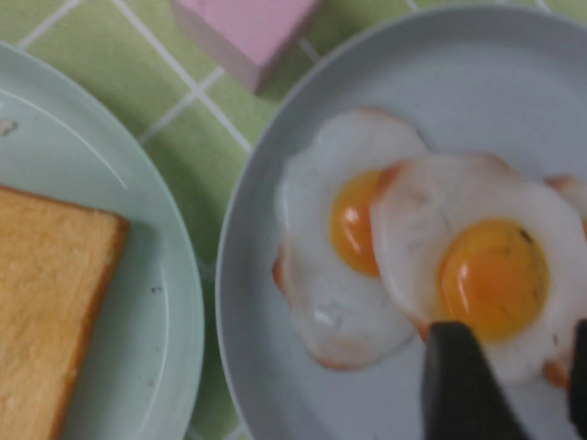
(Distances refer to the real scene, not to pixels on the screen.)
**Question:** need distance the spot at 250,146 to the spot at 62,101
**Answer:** Approx. 6.3 centimeters

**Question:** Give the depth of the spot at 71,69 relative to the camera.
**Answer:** Approx. 19.2 centimeters

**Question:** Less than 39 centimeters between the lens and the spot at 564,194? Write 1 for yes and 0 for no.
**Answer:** 1

